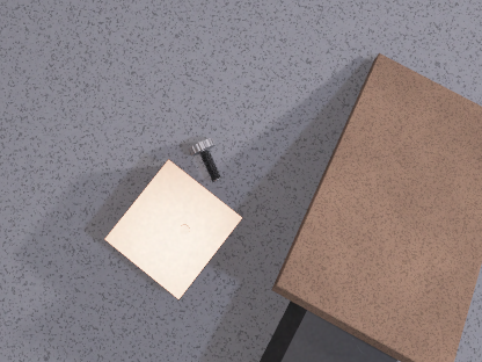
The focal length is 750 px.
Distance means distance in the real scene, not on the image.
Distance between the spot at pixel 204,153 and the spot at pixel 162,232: 2.6 inches
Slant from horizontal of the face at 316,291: 23°
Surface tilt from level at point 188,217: 1°
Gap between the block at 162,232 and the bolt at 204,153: 0.3 inches
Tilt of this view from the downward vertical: 8°
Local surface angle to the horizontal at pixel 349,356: 0°
